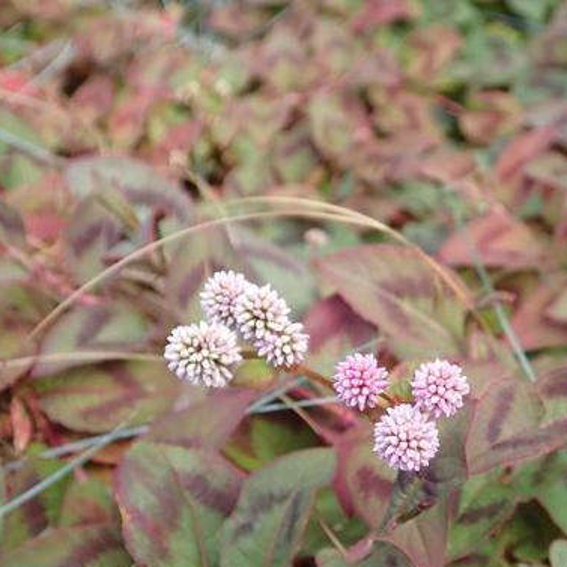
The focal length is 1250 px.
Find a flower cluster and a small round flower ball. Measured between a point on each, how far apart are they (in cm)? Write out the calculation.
Flower cluster: pixel (224, 327), depth ≈ 13.2 cm
Small round flower ball: pixel (202, 354), depth ≈ 13.0 cm
Difference in the image plane ≈ 0.4 cm
Depth difference = 13.2 - 13.0 = 0.2 cm
Total distance = √(difference in the image plane² + depth difference²) = √(0.4² + 0.2²) = 0.4 cm
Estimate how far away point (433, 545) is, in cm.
14.7
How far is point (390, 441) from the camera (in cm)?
12.6
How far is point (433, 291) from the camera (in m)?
0.189
